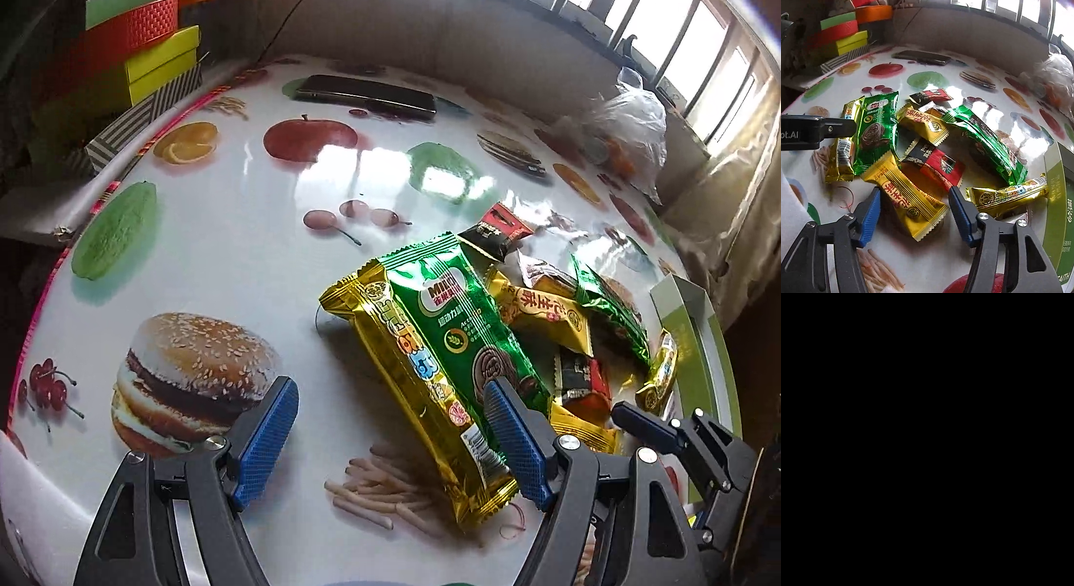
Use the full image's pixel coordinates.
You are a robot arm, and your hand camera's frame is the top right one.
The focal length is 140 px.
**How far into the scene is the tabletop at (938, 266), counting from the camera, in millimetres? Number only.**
87

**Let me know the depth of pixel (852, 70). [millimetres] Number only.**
290

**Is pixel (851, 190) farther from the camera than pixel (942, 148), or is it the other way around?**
pixel (942, 148)

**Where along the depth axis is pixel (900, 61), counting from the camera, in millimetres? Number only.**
328

